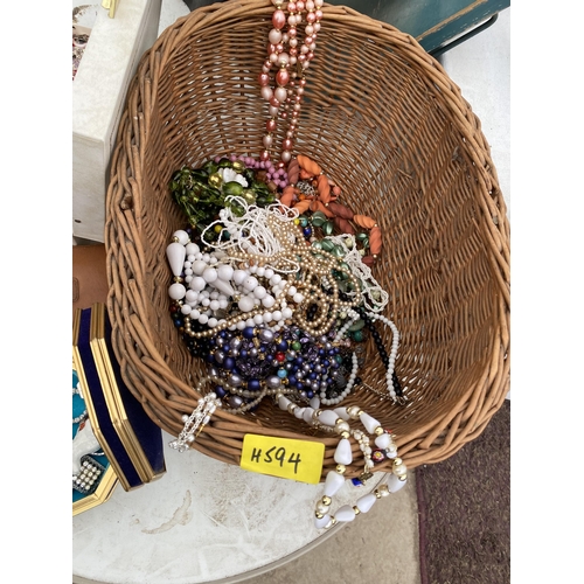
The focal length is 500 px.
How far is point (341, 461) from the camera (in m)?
0.531
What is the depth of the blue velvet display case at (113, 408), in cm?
55.2
